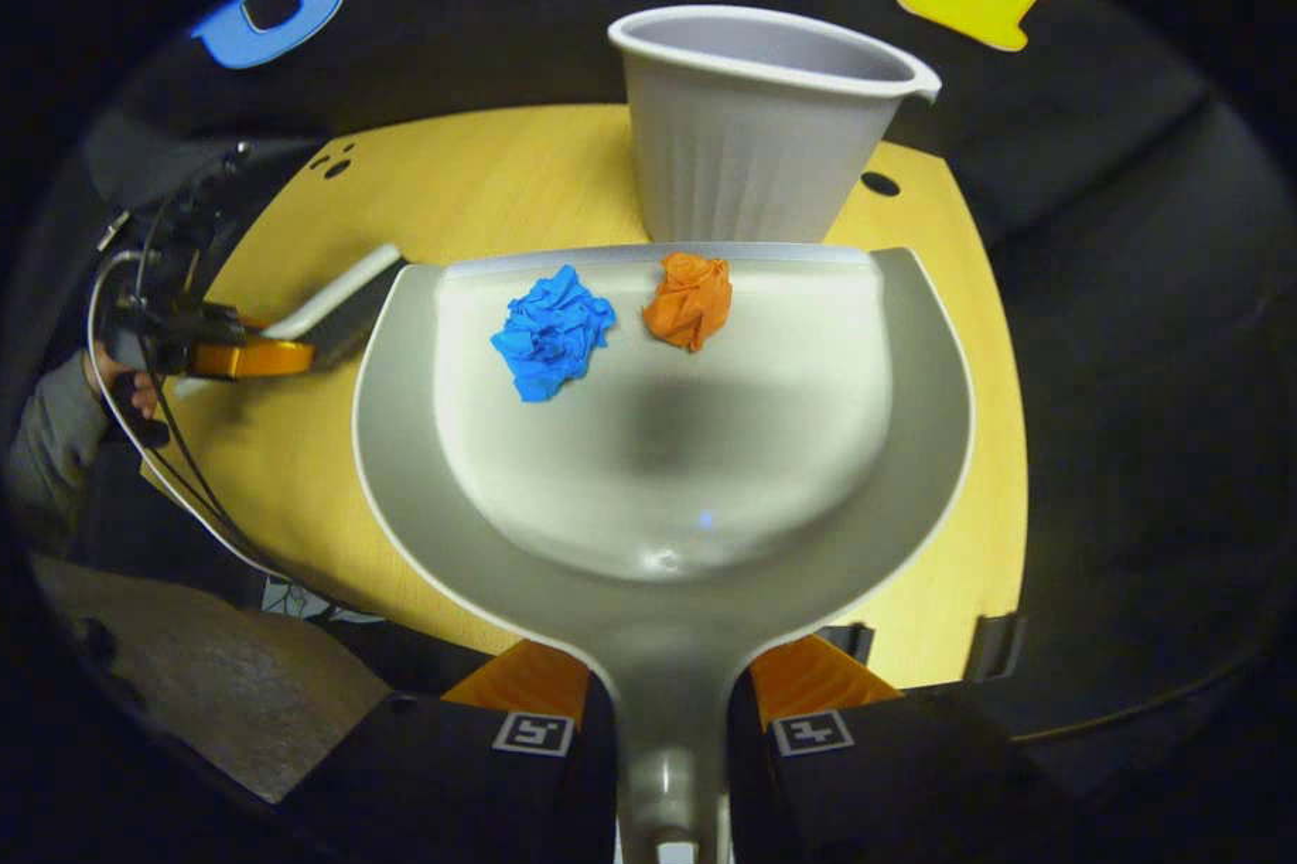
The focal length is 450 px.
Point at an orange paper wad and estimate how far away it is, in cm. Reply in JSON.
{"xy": [690, 300], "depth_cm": 16.4}
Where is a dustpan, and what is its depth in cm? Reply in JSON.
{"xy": [666, 509], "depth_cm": 15.5}
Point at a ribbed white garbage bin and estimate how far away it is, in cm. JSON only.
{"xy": [758, 127], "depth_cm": 19.5}
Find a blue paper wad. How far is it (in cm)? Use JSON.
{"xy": [550, 333], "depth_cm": 16.8}
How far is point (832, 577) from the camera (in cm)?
12.1
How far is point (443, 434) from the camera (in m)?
0.165
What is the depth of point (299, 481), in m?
0.318
